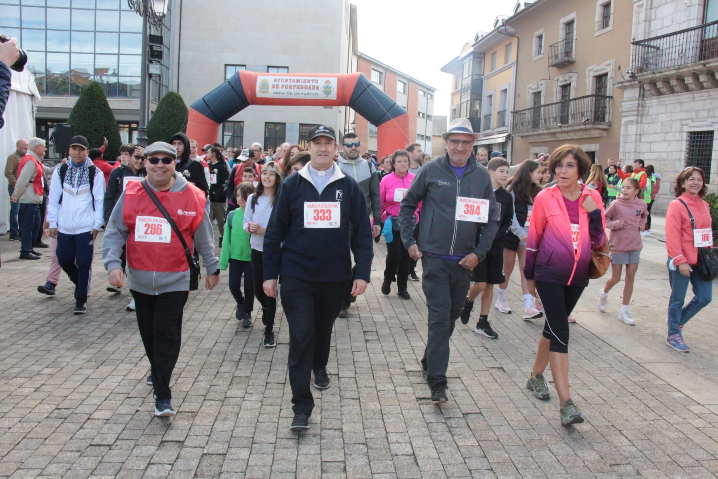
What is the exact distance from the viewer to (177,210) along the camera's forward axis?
13.4 ft

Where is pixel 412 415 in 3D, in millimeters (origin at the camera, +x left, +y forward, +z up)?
(-379, 4230, -1247)

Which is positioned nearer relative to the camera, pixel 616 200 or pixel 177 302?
pixel 177 302

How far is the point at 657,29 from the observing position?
22.7 meters

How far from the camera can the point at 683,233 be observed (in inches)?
237

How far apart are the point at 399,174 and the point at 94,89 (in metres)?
14.8

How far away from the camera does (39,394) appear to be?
14.4ft

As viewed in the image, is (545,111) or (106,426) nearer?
(106,426)

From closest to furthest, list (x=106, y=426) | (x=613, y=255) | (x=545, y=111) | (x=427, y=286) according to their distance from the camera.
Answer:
(x=106, y=426) → (x=427, y=286) → (x=613, y=255) → (x=545, y=111)

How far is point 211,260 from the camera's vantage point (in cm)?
434

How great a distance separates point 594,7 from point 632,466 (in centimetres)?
2800

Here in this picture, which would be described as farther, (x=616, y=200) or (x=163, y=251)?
(x=616, y=200)

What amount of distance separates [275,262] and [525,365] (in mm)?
2659

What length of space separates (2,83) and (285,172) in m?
3.79

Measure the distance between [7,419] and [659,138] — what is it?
77.3 ft

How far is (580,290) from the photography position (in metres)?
4.32

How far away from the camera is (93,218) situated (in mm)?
6977

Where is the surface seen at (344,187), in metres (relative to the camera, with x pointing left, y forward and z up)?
(0.10, 4.16, 0.36)

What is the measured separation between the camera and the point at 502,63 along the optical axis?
38.6 meters

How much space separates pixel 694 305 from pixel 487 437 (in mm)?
3487

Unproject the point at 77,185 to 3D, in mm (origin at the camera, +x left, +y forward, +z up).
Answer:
(3271, 6941, 628)

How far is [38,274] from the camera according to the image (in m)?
9.13

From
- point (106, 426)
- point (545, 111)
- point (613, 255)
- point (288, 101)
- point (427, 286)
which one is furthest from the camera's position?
point (545, 111)
